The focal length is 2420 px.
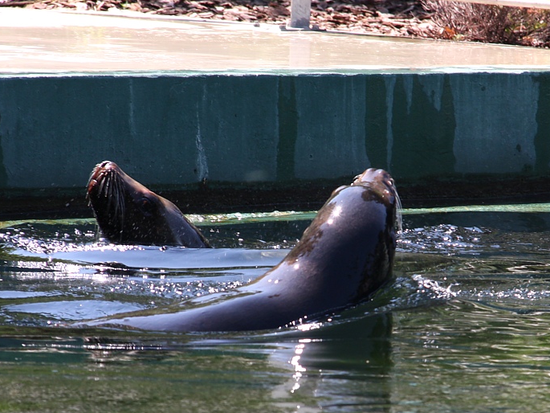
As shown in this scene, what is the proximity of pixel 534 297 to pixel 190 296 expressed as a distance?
137cm

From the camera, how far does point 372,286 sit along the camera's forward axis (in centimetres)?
910

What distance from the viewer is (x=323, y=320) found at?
8416mm

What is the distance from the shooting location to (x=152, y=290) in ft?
31.7

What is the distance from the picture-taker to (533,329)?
8.46 metres

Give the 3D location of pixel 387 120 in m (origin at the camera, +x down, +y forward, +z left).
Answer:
(-0.51, 14.28, -0.66)

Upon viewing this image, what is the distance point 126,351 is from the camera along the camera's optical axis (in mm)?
7498

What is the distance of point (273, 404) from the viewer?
634 centimetres

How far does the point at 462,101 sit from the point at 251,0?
13.1 meters

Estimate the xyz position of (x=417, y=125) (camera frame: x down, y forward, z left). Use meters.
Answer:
(-0.48, 14.40, -0.85)

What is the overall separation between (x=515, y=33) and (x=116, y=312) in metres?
12.9

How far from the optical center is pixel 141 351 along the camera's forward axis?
749cm

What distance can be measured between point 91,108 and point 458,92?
8.29ft

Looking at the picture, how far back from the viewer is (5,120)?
41.8ft

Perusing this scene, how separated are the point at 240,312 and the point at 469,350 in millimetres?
852

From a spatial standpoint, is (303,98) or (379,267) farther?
(303,98)

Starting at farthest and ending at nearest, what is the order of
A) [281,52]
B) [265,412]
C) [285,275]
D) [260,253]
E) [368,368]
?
1. [281,52]
2. [260,253]
3. [285,275]
4. [368,368]
5. [265,412]

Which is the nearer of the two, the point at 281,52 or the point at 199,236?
the point at 199,236

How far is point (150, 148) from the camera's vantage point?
13.4 meters

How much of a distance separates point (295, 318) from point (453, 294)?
1.53 meters

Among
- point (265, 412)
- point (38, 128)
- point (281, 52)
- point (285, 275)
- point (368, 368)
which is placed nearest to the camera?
point (265, 412)

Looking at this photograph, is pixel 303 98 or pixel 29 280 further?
pixel 303 98

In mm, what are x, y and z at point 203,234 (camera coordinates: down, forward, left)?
(143, 12491, 369)
